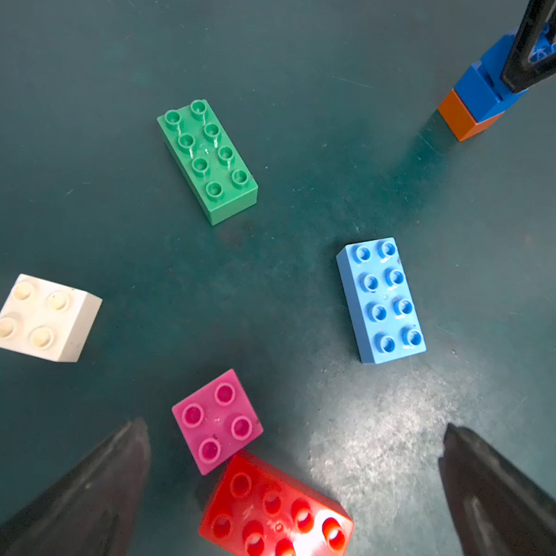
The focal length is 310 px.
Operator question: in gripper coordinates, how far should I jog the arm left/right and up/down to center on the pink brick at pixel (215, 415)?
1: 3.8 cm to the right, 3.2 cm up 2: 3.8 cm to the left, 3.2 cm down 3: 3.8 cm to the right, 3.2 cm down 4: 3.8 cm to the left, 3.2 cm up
2
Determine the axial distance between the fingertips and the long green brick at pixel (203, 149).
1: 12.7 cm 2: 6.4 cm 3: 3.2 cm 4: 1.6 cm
1
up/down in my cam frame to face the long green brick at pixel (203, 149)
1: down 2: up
2
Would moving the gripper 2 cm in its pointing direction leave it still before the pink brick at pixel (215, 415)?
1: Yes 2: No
1
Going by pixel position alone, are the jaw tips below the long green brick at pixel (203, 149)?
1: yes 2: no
1
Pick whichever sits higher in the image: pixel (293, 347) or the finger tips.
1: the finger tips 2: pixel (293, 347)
2
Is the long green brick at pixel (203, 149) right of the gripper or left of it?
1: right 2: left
2
